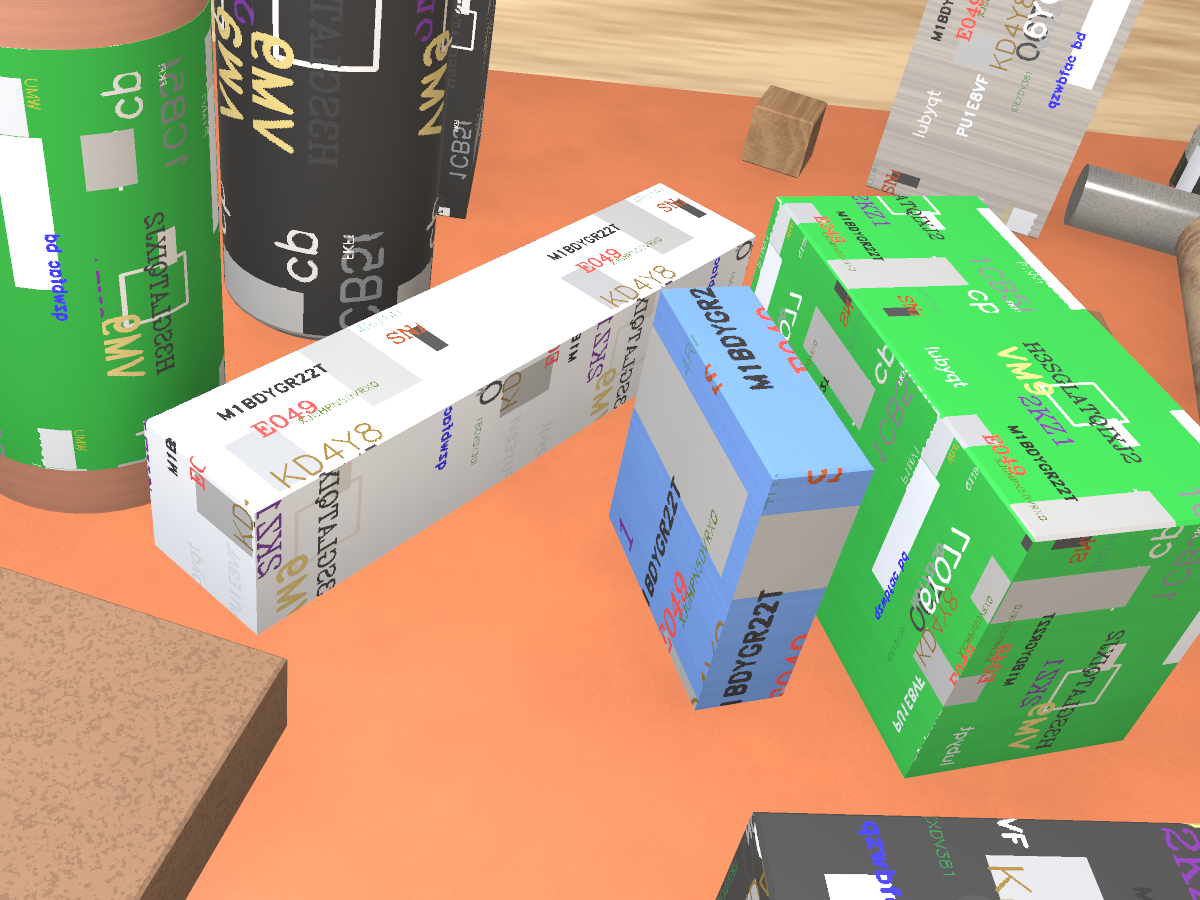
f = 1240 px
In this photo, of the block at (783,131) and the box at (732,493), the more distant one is the block.
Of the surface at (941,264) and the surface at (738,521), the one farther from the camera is the surface at (941,264).
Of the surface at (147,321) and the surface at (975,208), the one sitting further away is the surface at (975,208).
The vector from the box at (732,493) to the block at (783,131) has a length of twenty-nine centimetres.
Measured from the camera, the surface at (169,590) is thirty centimetres away.
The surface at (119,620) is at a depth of twenty-six centimetres.
